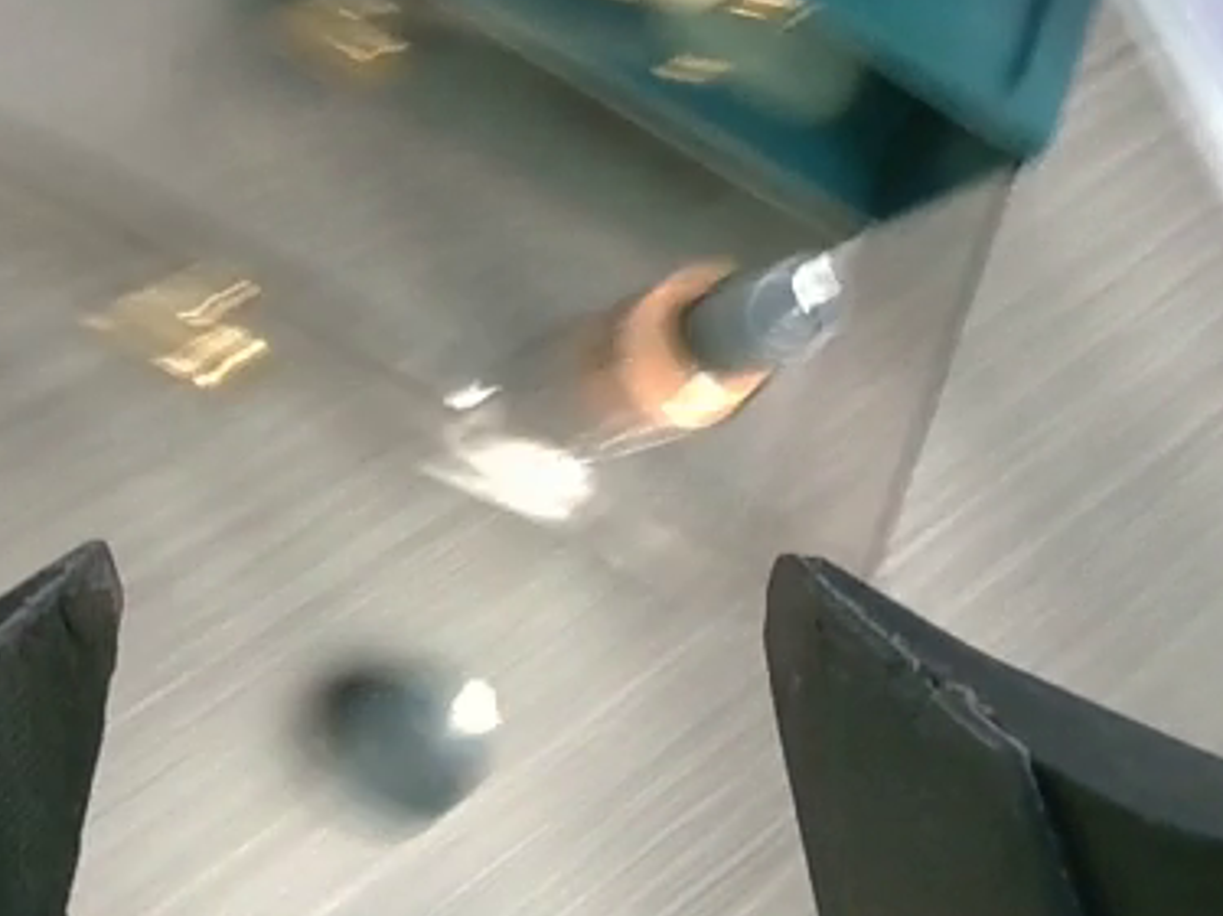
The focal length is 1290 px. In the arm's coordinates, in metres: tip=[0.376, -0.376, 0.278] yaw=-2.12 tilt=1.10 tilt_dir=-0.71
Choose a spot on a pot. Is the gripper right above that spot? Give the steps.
Pot: pixel (392, 731)
Where the gripper would land: (223, 636)
Offset right in the image ~ 0.046 m
Offset up in the image ~ -0.028 m
Image right, in the arm's axes = (cos(yaw), sin(yaw)) = (cos(-2.12), sin(-2.12)) = (-0.522, -0.853)
Image up, in the arm's axes = (-sin(yaw), cos(yaw)) = (0.853, -0.522)
Move = offset right * image right + offset up * image up = 0.046 * (-0.522, -0.853) + (-0.028) * (0.853, -0.522) = (-0.048, -0.025) m
New position = tip + move = (0.376, -0.376) + (-0.048, -0.025) = (0.328, -0.401) m
Length of the move = sqrt((-0.048)**2 + (-0.025)**2) = 0.054 m
Lined up (within 0.02 m)? 0.054 >= 0.02, so no
